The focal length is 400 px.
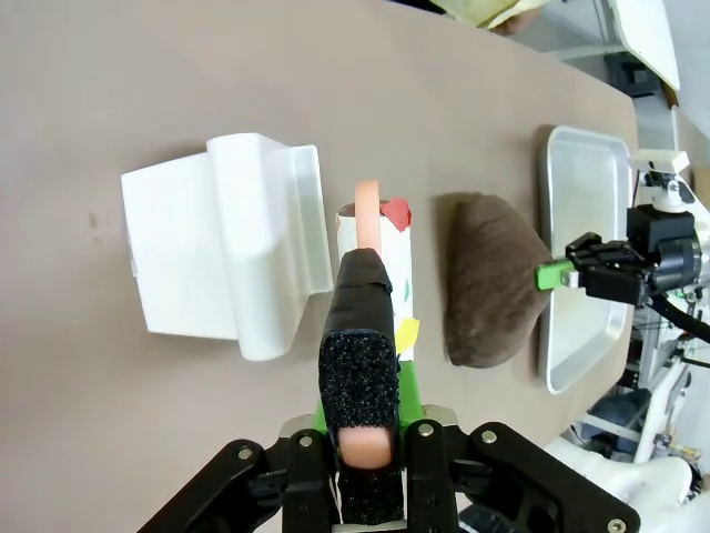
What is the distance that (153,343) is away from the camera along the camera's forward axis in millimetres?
245

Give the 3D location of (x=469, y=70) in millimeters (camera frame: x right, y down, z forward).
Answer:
(111, -224, 363)

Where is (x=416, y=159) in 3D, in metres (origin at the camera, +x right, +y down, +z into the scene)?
(0.048, -0.114, 0.342)

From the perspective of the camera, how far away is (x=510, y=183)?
1.392ft

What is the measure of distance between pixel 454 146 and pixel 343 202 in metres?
0.138

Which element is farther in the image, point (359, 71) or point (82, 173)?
point (359, 71)

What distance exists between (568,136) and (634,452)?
7.299 feet

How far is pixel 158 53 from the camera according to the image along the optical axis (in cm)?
20.9

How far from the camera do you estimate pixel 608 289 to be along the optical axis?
13.06 inches

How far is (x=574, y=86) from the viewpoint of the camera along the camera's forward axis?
48.9cm

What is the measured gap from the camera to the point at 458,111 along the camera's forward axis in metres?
0.362

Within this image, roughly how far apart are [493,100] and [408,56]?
0.402 ft

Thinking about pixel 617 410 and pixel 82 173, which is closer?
pixel 82 173

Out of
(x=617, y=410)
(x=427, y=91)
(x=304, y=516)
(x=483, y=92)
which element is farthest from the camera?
(x=617, y=410)

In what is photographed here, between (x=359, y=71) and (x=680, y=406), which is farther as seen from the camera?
(x=680, y=406)

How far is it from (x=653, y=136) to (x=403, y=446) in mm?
4206

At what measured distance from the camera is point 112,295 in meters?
0.224

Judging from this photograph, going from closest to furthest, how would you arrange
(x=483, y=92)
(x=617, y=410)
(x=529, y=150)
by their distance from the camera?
(x=483, y=92), (x=529, y=150), (x=617, y=410)

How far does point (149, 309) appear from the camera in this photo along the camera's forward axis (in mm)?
234

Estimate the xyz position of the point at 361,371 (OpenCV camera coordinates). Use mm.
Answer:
(0, 21, 99)

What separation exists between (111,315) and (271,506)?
19.1cm

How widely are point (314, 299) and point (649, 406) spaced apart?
6.642 feet

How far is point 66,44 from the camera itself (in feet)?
0.559
